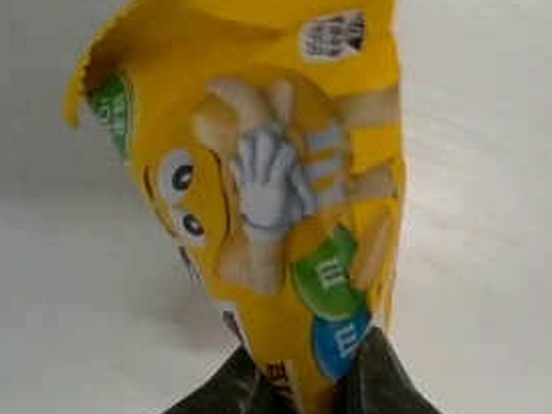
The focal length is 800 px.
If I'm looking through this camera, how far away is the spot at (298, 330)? 10.9 centimetres
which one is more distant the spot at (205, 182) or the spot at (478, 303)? the spot at (478, 303)
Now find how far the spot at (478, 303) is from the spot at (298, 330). 10.9 centimetres
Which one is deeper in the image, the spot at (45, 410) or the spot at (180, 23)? the spot at (45, 410)
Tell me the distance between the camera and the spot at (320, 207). 10.5 centimetres
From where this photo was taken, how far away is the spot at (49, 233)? 18.1 centimetres
